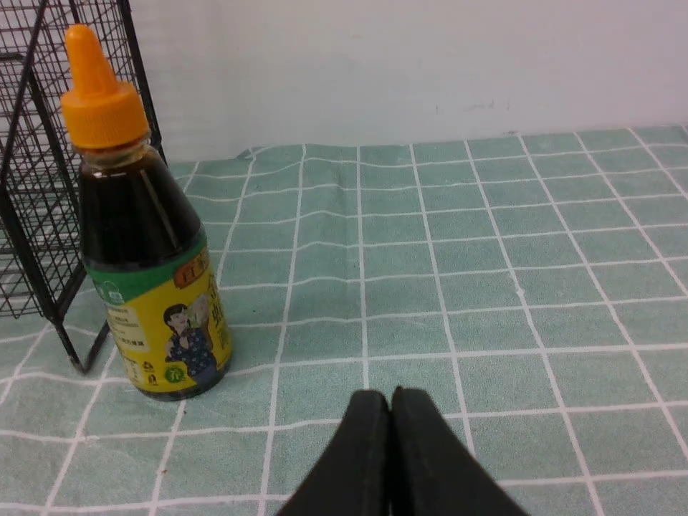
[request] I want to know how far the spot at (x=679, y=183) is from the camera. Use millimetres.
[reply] 470 mm
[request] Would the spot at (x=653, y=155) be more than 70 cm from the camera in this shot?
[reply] no
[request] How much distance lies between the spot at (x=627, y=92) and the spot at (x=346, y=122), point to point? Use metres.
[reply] 0.240 m
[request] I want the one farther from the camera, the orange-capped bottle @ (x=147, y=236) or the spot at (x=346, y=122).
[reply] the spot at (x=346, y=122)
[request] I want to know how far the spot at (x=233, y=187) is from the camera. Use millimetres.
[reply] 525 mm
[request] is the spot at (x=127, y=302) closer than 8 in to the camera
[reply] no
